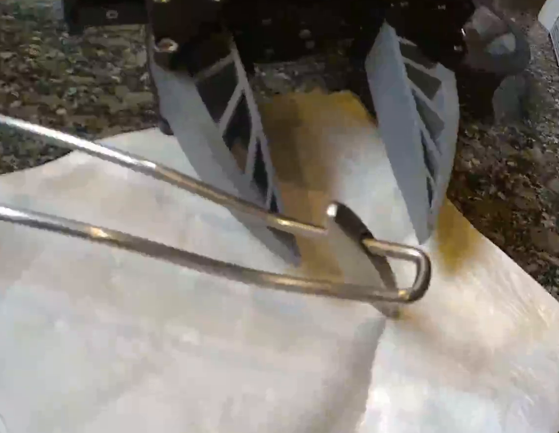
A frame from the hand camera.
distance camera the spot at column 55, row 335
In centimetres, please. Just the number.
12.6

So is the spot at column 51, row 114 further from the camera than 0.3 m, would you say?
Nope

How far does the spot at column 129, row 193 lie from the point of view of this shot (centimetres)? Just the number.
16.7

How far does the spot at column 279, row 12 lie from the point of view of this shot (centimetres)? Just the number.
18.0

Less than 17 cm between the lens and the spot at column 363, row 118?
Nope

